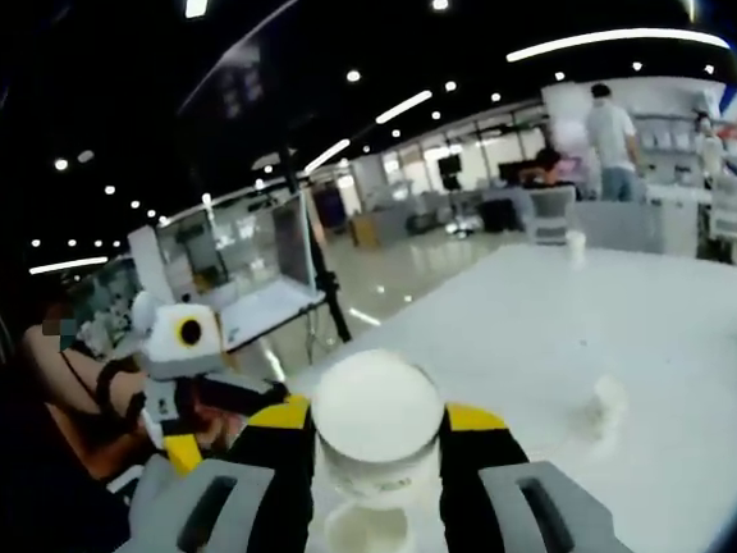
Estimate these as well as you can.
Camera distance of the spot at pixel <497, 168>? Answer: 4.577m
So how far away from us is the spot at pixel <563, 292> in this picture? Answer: 0.580m
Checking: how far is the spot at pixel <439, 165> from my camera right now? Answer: 4.585m
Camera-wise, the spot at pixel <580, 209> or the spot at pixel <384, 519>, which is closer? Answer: The spot at pixel <384, 519>
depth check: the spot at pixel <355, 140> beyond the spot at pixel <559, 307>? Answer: Yep
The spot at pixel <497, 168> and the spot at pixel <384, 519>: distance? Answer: 5.568m
